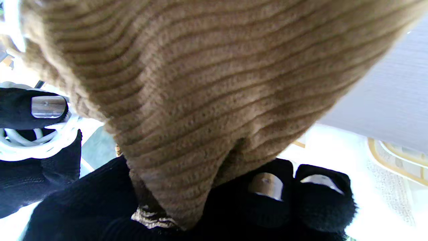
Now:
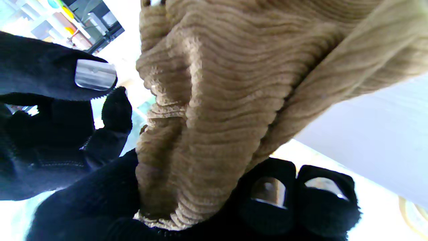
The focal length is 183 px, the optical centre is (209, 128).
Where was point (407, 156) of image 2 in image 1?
[364, 98]
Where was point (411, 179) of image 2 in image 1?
[373, 119]
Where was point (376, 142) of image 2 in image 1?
hidden
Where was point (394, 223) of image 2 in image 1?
[367, 161]
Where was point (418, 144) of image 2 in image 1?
[369, 85]
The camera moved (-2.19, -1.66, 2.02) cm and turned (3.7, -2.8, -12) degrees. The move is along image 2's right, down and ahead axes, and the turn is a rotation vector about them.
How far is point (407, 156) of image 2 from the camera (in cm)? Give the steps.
In image 1: (364, 98)
Lens distortion: too large to triangulate
Depth ≈ 27.1 cm
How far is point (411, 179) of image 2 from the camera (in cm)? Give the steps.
In image 1: (373, 119)
Lens distortion: too large to triangulate
Depth ≈ 30.0 cm
